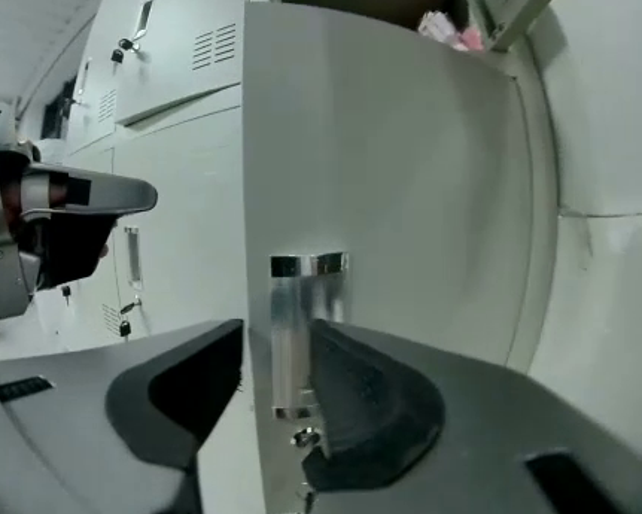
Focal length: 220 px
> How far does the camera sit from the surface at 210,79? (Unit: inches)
8.0 inches
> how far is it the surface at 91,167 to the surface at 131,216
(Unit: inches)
7.6 inches
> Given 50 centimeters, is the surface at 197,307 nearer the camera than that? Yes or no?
yes
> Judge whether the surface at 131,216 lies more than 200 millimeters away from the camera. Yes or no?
yes
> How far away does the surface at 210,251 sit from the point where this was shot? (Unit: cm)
25.9 centimeters
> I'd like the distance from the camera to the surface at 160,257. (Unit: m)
0.280 meters
